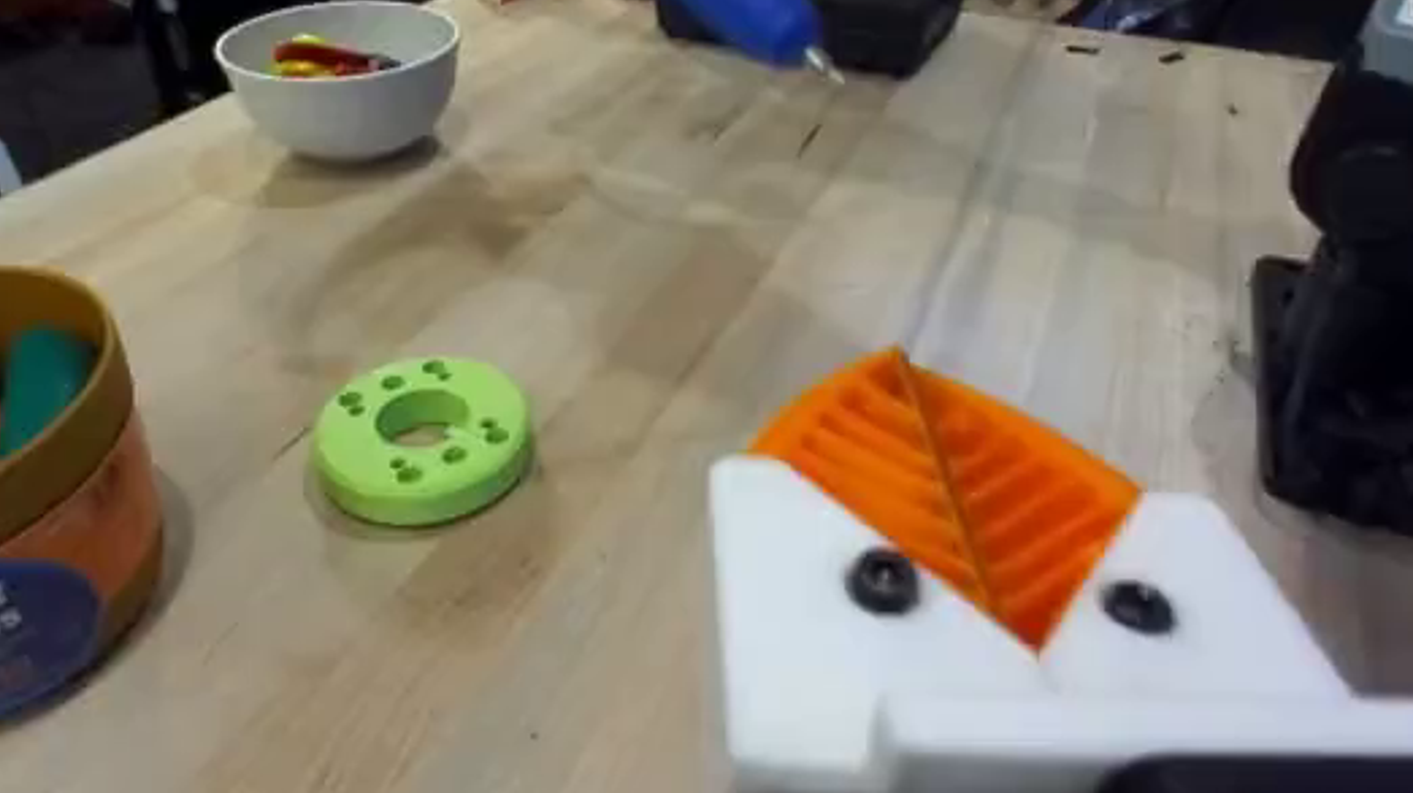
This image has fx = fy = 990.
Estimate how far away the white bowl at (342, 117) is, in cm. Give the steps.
True size ≈ 13.2 cm
Edge pixels: (228, 79), (453, 79)
Size in pixels = 453 - 228 = 225 px
Depth = focal length × true size / size in pixels = 990 × 13.2 / 225 = 58.1 cm
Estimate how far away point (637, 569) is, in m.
0.370
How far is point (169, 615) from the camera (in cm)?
35.0
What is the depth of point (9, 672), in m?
0.300
